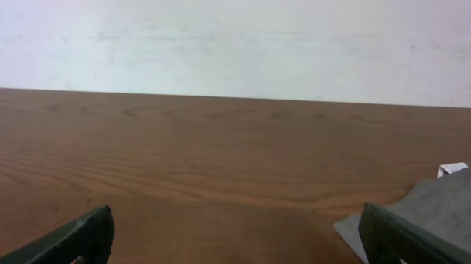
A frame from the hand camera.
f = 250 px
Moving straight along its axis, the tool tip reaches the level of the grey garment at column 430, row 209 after 0.154m.
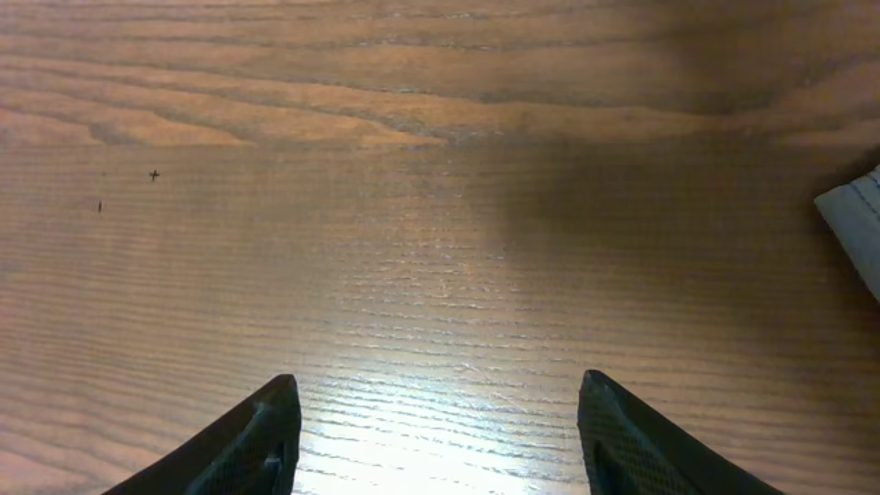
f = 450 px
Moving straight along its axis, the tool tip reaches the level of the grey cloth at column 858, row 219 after 0.085m.
